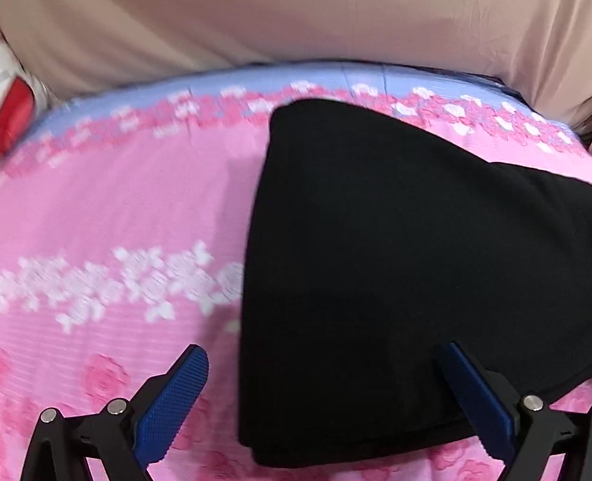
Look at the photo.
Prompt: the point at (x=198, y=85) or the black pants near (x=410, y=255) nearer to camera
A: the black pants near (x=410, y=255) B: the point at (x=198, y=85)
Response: A: the black pants near (x=410, y=255)

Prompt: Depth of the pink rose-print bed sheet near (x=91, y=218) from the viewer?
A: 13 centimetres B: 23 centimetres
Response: B: 23 centimetres

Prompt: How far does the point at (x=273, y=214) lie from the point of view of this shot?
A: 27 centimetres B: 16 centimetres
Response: B: 16 centimetres

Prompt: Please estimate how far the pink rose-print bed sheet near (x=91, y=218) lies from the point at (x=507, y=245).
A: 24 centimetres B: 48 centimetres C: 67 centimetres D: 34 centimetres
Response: D: 34 centimetres

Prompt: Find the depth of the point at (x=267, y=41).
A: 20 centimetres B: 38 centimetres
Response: B: 38 centimetres

